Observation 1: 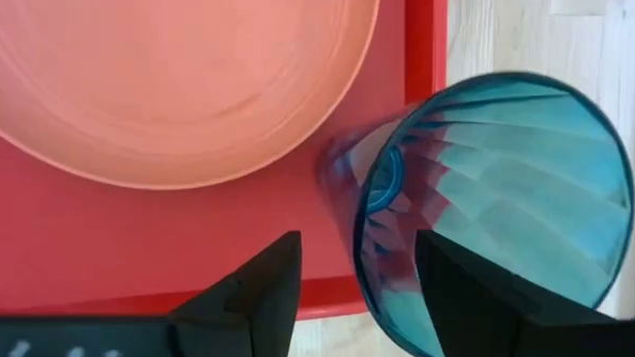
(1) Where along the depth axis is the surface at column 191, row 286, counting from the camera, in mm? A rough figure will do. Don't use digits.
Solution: Two hundred thirty-six millimetres.
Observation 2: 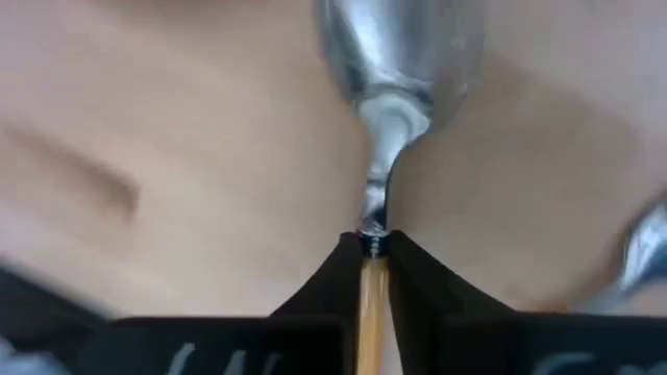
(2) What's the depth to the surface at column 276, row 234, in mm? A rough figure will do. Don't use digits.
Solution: One hundred twenty-six millimetres.
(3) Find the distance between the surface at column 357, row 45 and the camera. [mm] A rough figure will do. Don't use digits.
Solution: Eighty-nine millimetres.
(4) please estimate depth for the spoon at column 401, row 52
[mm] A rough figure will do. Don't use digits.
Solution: Eighty-seven millimetres.
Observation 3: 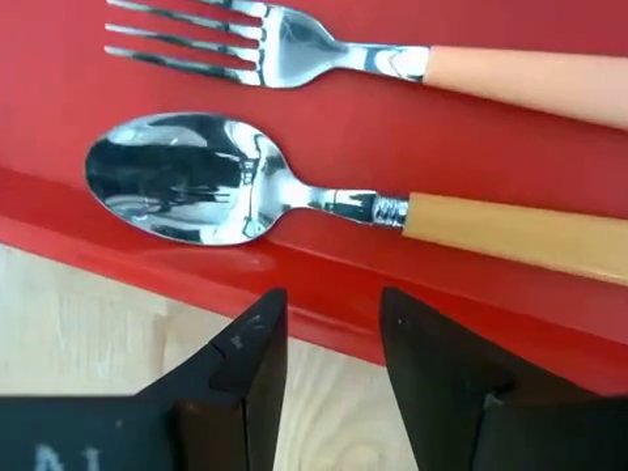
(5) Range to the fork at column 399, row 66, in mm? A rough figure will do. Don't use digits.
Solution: One hundred twenty-six millimetres.
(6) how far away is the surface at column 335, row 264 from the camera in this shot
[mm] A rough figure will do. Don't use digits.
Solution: One hundred forty-seven millimetres.
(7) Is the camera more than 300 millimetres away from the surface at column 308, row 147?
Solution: Nope.
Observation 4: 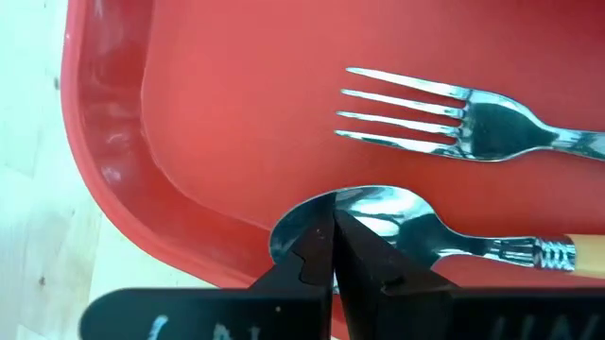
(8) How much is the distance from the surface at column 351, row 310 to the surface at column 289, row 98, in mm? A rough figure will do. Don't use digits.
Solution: Eighty-nine millimetres.
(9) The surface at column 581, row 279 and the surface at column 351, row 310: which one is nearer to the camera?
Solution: The surface at column 351, row 310.
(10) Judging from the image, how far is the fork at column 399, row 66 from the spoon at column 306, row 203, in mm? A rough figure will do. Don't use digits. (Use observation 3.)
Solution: Fifty millimetres.
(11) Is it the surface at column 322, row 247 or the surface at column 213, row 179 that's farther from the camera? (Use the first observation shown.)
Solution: The surface at column 322, row 247.
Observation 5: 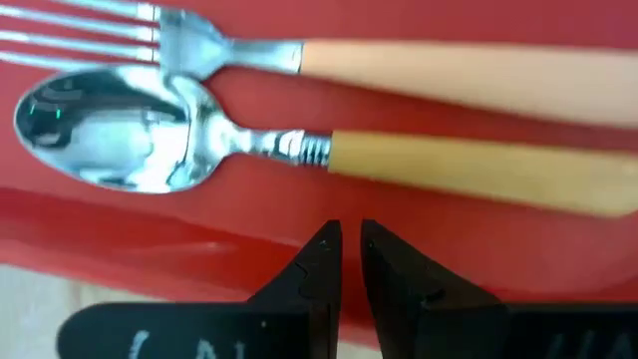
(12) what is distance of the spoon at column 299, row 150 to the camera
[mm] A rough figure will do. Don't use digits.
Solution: One hundred seventeen millimetres.
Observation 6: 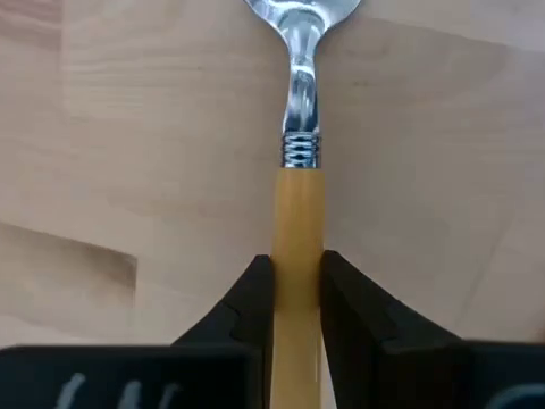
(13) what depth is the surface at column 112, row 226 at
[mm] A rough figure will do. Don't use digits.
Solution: One hundred thirty-three millimetres.
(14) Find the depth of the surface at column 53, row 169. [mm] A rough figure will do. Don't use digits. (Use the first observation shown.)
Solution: Two hundred twelve millimetres.
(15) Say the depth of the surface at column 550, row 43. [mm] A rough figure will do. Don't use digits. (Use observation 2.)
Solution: Seventy-nine millimetres.
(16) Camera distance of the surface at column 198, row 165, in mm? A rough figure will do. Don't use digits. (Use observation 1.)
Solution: Two hundred thirteen millimetres.
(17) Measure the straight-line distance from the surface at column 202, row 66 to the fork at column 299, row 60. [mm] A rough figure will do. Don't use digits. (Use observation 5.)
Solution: Thirty-six millimetres.
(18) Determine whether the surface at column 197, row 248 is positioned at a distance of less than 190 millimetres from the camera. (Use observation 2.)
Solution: Yep.
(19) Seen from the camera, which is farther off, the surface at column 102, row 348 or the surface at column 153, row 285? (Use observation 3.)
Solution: The surface at column 102, row 348.
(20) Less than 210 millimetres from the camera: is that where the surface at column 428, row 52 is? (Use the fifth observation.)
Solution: Yep.
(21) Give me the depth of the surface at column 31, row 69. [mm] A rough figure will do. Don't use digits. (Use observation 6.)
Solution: One hundred fifteen millimetres.
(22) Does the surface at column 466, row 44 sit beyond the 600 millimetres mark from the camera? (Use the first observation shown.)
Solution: Nope.
